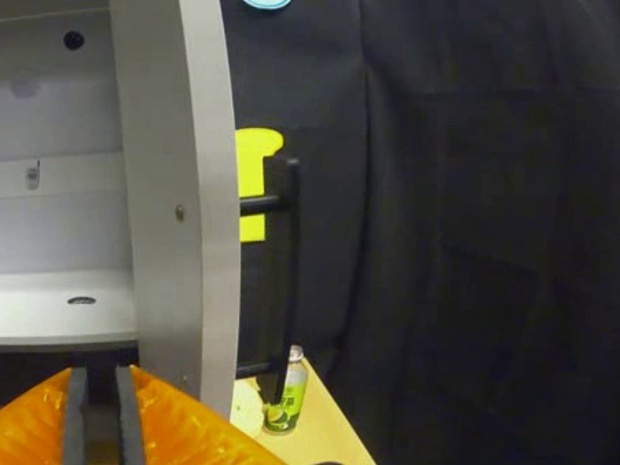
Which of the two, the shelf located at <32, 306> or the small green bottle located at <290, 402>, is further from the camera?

the small green bottle

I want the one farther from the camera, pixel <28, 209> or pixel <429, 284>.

pixel <429, 284>

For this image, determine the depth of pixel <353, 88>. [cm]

109.8 cm

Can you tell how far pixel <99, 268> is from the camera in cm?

73.6 cm

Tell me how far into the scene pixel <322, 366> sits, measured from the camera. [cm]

130.4 cm

